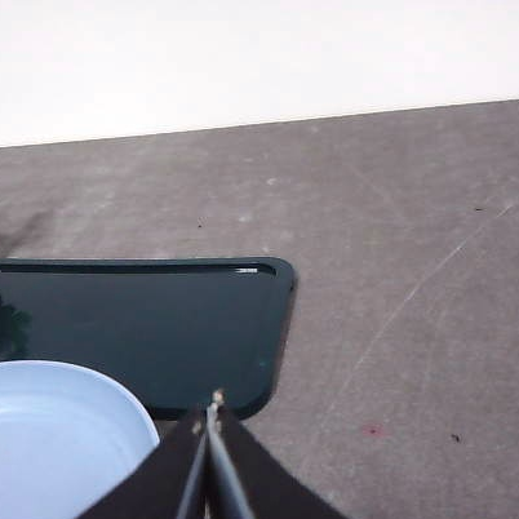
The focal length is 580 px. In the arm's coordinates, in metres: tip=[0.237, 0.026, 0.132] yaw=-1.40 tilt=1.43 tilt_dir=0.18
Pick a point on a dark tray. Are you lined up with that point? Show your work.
Dark tray: at (109, 324)
Going straight down, the gripper lands: below the image
Error right in the image: about -0.077 m
Error up in the image: about 0.238 m
Image right, in the arm's axes = (cos(yaw), sin(yaw)) = (cos(-1.40), sin(-1.40)) = (0.170, -0.985)
Image up, in the arm's axes = (-sin(yaw), cos(yaw)) = (0.985, 0.170)
Move = error right * image right + error up * image up = -0.077 * (0.170, -0.985) + 0.238 * (0.985, 0.170) = (0.221, 0.116) m
Goal = tip + move = (0.237, 0.026) + (0.221, 0.116) = (0.458, 0.142) m
Distance to move = sqrt(0.221^2 + 0.116^2) = 0.250 m
Lined up (within 0.02 m)? 0.250 >= 0.02, so no
